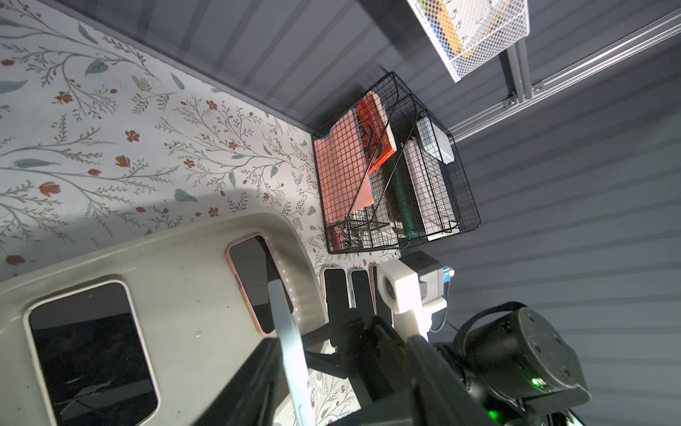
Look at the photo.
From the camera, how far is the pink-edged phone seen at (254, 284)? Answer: 394mm
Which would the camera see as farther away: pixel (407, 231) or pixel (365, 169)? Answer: Pixel (407, 231)
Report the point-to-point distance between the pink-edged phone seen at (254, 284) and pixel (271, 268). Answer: 41mm
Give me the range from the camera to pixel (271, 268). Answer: 424mm
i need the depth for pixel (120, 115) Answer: 331mm
